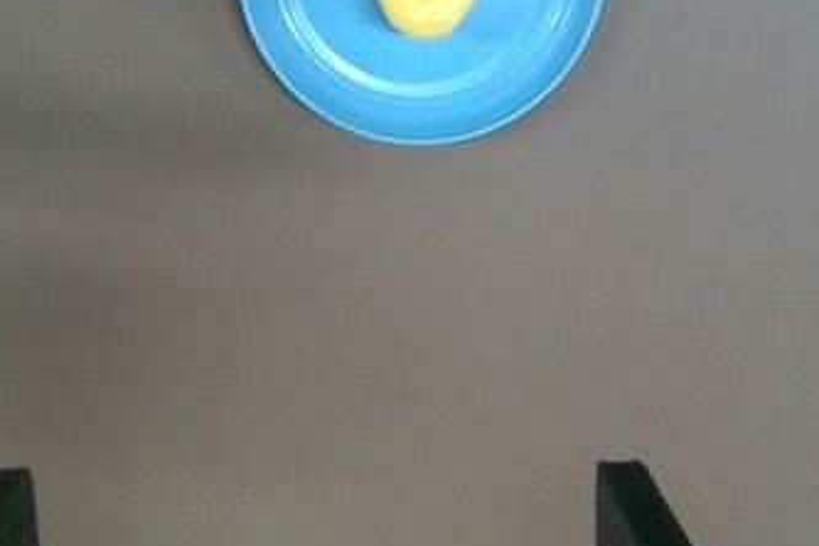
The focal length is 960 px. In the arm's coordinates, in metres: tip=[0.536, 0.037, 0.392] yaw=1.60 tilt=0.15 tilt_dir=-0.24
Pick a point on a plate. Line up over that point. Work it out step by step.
Plate: pixel (392, 87)
Where the gripper would land: (379, 67)
Error right in the image ≈ 0.007 m
Error up in the image ≈ -0.011 m
Image right, in the arm's axes = (cos(yaw), sin(yaw)) = (cos(1.60), sin(1.60)) = (-0.029, 1.000)
Image up, in the arm's axes = (-sin(yaw), cos(yaw)) = (-1.000, -0.029)
Move = error right × image right + error up × image up = 0.007 × (-0.029, 1.000) + (-0.011) × (-1.000, -0.029) = (0.011, 0.007) m
Target = tip + move = (0.536, 0.037) + (0.011, 0.007) = (0.547, 0.044) m
Length of the move = √(0.011² + 0.007²) = 0.013 m
Lined up before the move (within 0.02 m)? 0.013 < 0.02, so yes
